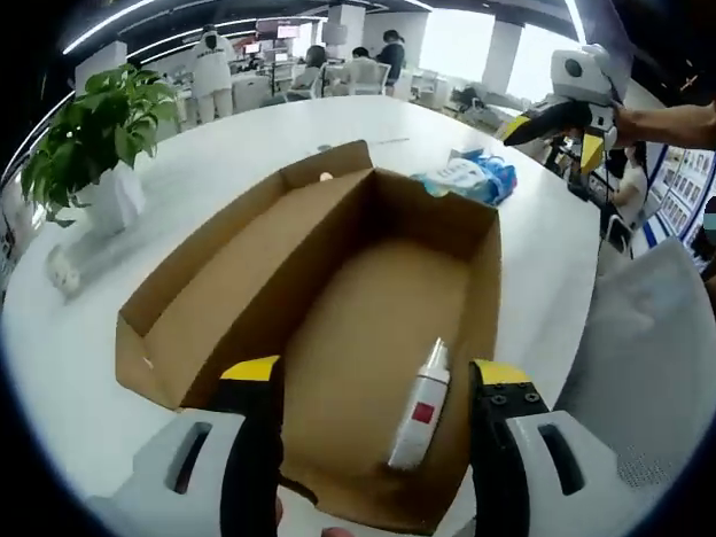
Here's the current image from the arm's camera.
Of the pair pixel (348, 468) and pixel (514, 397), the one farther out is pixel (348, 468).
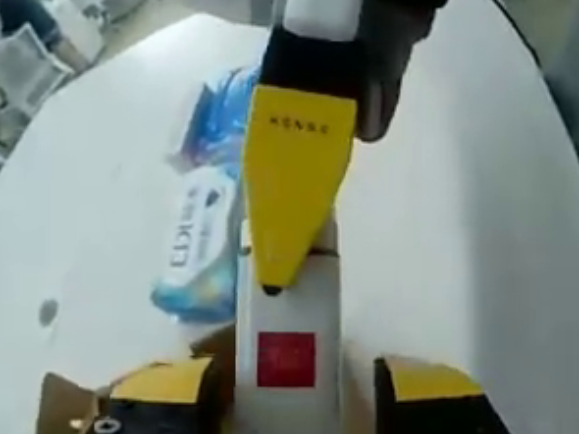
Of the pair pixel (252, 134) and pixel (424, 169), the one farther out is pixel (424, 169).
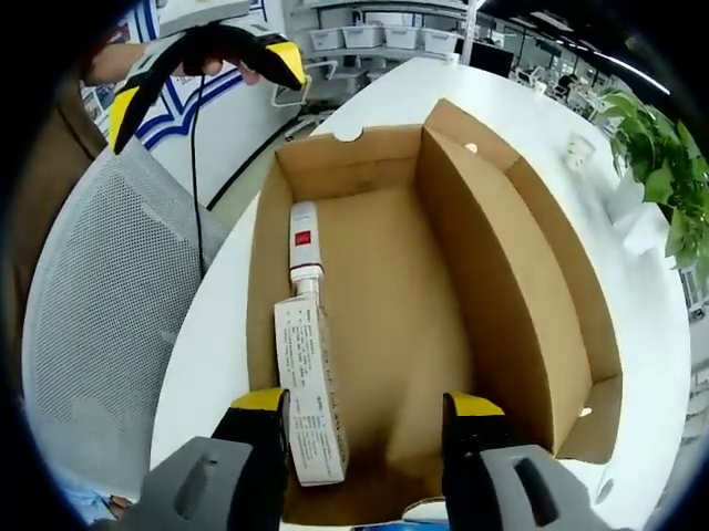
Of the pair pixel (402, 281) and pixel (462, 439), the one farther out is pixel (402, 281).
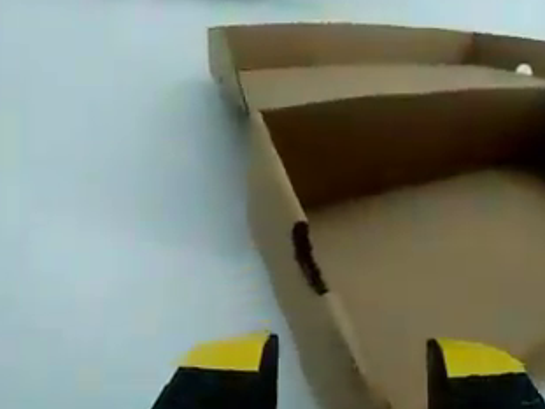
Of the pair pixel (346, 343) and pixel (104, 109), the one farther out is pixel (104, 109).
